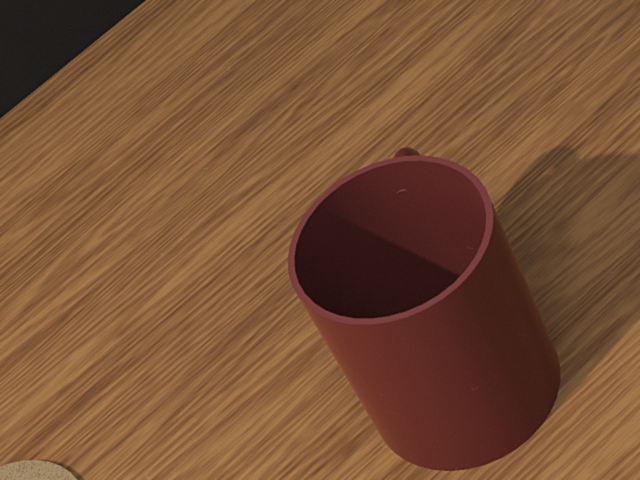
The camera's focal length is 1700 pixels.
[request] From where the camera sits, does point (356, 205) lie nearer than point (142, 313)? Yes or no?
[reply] Yes
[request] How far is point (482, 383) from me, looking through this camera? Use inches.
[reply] 28.4 inches
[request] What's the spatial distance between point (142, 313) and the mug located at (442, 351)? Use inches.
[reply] 9.6 inches
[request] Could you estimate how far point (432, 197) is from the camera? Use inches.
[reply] 29.6 inches
